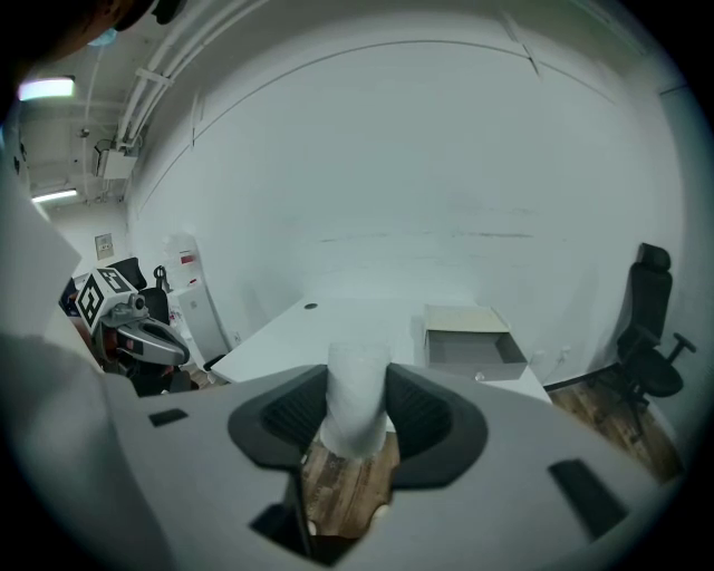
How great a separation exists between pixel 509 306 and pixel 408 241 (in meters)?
0.579

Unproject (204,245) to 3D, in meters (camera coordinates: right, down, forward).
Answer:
(-1.148, -0.276, 0.993)

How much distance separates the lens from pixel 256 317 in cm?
103.1

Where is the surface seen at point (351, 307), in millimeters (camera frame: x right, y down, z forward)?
(-25, 108, 727)

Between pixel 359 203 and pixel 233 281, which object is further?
pixel 233 281

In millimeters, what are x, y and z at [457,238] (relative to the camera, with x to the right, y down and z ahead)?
(413, -184, 624)

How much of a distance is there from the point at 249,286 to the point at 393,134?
3.703 ft

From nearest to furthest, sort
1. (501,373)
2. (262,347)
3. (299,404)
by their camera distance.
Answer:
(299,404) → (501,373) → (262,347)

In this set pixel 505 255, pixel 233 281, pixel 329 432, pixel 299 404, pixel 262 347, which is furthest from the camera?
pixel 233 281

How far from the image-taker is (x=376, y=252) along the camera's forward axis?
28.53 inches

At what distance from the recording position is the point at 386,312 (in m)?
0.648

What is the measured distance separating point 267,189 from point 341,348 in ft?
3.161

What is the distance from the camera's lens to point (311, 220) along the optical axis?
0.750 meters

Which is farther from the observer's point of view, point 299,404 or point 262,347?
point 262,347

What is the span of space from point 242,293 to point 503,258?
147.4cm

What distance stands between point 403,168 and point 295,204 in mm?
518

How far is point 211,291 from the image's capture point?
1.106m

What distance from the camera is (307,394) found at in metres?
0.078

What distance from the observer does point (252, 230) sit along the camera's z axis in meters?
0.846

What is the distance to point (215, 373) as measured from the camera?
36.3 cm

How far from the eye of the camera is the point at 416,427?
0.065m

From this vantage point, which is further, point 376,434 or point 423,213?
point 423,213

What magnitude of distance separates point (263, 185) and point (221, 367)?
0.854 m
